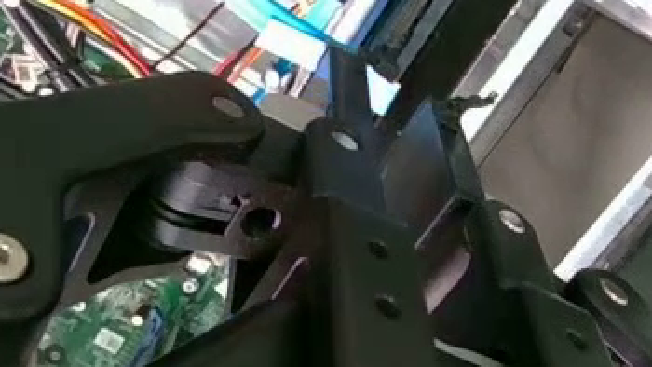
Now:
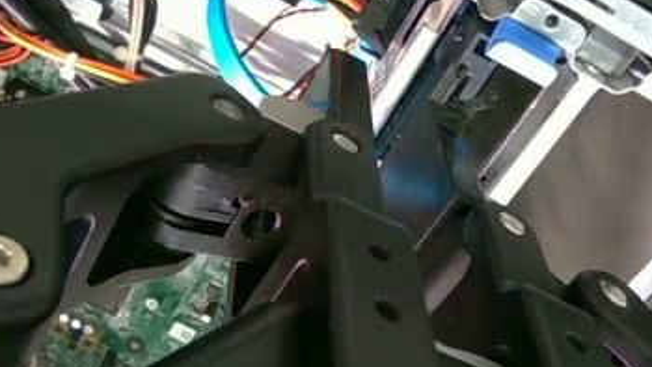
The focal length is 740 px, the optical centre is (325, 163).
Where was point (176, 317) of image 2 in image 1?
[103, 322]
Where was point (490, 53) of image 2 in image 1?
out of view
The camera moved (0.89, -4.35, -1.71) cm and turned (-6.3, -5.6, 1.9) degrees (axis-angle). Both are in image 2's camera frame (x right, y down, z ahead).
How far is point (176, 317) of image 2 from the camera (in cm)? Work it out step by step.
Match in image 1: (103, 322)
Lens distortion: small
With the camera's turn undone = (103, 322) rotated by (6.3, 5.6, -1.9) degrees = (187, 242)
Disparity in y = 242 - 317 = -75 px
Pixels from centre = 242 - 163 = 79 px
Depth = (focal length × move down - pixels from centre × move ahead) / disparity = (740 × (-4.35) - 79 × (-1.71)) / (-75) = (-3219 - (-135.09)) / (-75) = -3083.91 / (-75) = 41.1 cm
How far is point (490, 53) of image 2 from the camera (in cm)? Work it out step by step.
Match in image 1: out of view, so can't triangulate
Estimated depth ≈ 17.1 cm
